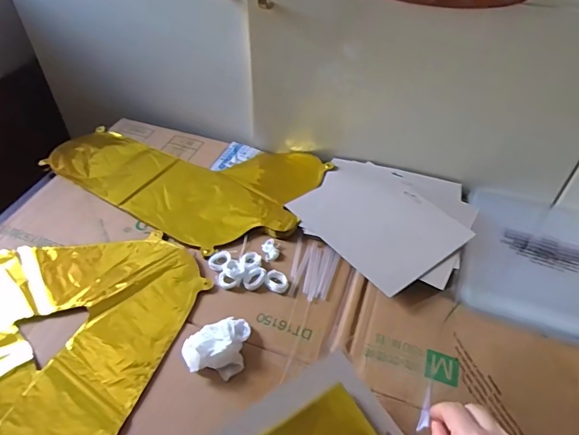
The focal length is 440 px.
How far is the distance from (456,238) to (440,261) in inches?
1.83

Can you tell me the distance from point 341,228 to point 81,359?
336 mm

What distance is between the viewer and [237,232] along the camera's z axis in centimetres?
57.8

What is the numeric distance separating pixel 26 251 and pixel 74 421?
23.8 centimetres

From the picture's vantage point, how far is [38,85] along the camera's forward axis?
1020mm

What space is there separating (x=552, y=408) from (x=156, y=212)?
1.686 feet

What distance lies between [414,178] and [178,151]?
0.375 meters

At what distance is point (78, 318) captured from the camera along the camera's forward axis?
0.488 meters

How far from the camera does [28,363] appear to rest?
0.447 meters

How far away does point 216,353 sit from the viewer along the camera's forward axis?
17.41 inches

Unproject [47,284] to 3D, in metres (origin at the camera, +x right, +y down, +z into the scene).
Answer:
(-0.284, 0.079, 0.513)

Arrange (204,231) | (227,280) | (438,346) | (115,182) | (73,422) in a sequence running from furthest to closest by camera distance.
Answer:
(115,182)
(204,231)
(227,280)
(438,346)
(73,422)

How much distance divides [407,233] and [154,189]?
36.3cm

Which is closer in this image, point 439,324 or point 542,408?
point 542,408

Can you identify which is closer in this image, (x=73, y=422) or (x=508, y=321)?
(x=73, y=422)

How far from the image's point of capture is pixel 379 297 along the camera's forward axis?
512 millimetres

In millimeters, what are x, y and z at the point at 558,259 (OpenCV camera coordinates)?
(345, 54, 561)

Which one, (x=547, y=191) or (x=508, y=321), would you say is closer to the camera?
(x=508, y=321)

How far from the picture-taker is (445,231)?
0.568m

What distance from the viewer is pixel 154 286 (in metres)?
0.518

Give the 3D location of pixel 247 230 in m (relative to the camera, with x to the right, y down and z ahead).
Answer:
(-0.056, 0.017, 0.580)

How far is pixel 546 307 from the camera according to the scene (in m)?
0.515

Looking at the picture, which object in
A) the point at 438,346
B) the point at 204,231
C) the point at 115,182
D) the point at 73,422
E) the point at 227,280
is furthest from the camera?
the point at 115,182
